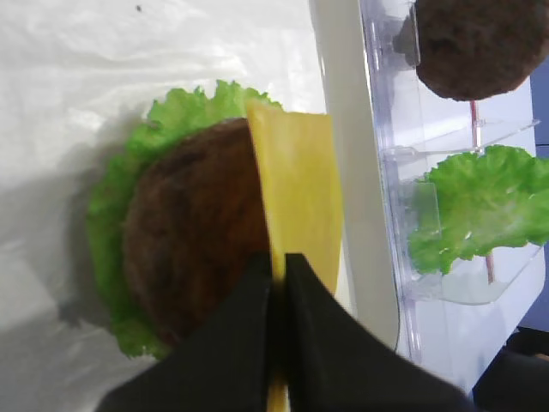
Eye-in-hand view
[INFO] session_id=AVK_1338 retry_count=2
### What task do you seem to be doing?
I seem to be assembling a burger by placing a cheese slice on top of the patty and lettuce.

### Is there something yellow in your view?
Yes, there is.

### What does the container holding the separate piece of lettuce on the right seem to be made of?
It seems to be made of clear plastic.

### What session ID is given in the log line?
The session ID is AVK_1338.

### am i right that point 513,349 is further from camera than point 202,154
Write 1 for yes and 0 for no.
1

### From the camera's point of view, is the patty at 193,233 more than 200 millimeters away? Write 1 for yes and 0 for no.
0

